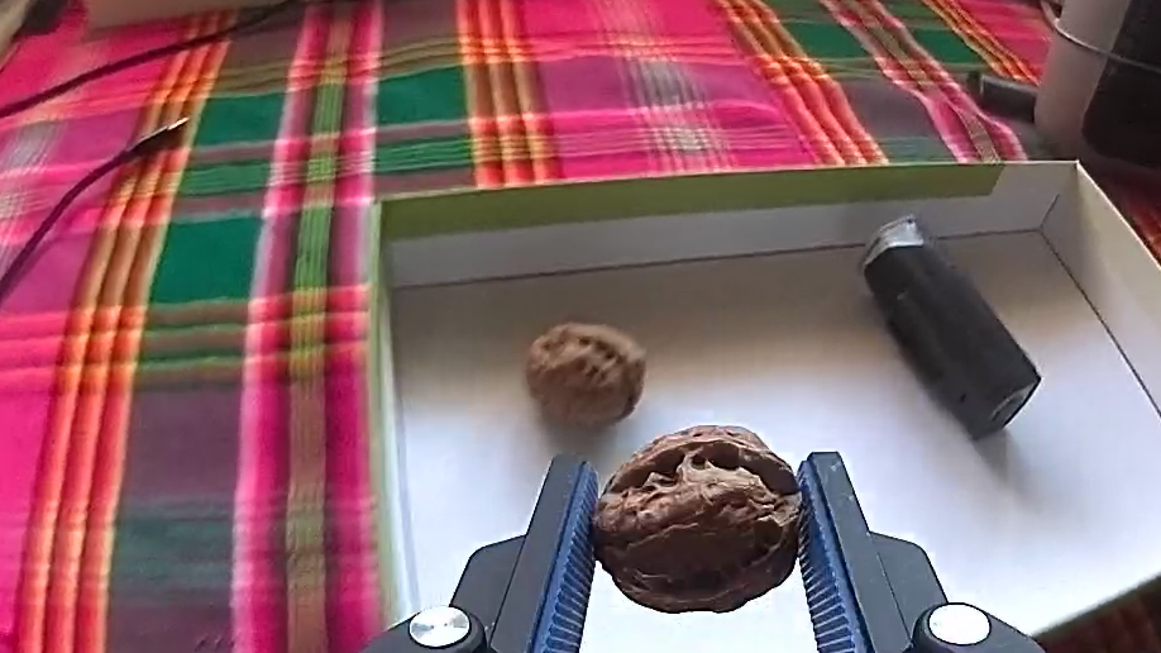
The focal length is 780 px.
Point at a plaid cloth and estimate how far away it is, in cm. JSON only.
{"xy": [134, 489], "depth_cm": 16.1}
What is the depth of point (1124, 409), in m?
0.23
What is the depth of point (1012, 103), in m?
0.35
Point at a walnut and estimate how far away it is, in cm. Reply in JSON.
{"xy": [696, 523], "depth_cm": 10.3}
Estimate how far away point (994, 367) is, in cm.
20.1
